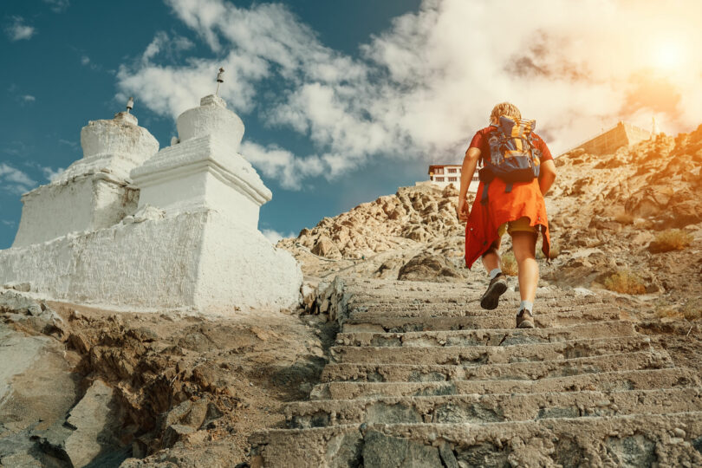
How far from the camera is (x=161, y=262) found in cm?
699

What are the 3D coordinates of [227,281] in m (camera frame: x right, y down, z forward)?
(-1.76, 0.67, 7.07)

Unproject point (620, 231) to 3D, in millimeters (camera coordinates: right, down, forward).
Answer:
(7526, -60, 13812)

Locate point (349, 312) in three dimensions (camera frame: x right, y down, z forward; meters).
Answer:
(-0.02, 0.95, 6.03)

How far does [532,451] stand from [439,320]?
222 cm

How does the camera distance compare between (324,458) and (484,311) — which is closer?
(324,458)

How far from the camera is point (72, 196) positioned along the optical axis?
344 inches

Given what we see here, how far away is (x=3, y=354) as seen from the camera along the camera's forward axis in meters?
5.56

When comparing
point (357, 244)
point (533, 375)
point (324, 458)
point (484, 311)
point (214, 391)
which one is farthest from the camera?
point (357, 244)

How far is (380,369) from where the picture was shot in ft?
11.6

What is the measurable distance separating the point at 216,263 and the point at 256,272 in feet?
2.42

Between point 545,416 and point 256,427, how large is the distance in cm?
202

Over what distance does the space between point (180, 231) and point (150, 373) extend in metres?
2.78

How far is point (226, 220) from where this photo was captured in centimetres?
743

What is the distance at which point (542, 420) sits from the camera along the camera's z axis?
8.28 ft

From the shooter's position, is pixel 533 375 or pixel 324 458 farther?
pixel 533 375

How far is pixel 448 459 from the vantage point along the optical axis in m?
2.50

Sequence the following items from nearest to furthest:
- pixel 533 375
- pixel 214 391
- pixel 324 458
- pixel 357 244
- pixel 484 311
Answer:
pixel 324 458 → pixel 533 375 → pixel 214 391 → pixel 484 311 → pixel 357 244

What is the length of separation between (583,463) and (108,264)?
6.85 meters

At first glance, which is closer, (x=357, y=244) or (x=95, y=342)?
(x=95, y=342)

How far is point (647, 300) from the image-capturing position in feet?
26.6

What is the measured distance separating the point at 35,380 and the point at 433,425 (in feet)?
15.5

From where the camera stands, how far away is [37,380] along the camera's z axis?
5340 millimetres
